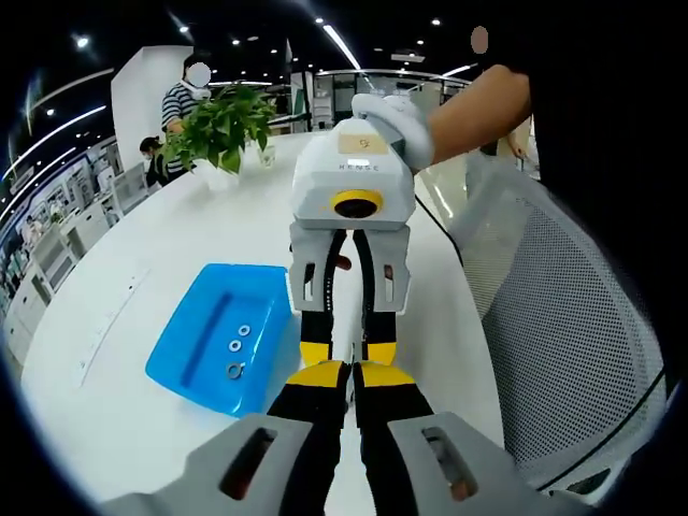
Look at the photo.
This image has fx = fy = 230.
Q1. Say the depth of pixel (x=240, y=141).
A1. 52.5 centimetres.

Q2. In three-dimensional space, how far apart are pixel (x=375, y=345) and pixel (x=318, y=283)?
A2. The distance is about 5.9 centimetres.

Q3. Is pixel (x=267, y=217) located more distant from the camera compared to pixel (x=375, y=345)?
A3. Yes.

